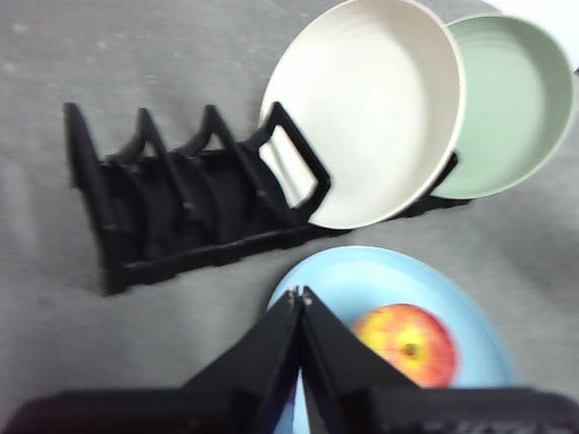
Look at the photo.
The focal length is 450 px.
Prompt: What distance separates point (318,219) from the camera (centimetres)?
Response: I'd say 39.3 centimetres.

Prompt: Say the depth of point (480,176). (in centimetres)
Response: I'd estimate 46.1 centimetres.

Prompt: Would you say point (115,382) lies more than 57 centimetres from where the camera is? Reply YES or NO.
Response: NO

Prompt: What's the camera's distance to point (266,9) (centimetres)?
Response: That's 70.0 centimetres.

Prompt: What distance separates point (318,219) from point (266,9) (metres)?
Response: Straight line: 0.451 metres.

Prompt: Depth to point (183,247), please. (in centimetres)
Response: 35.2 centimetres from the camera.

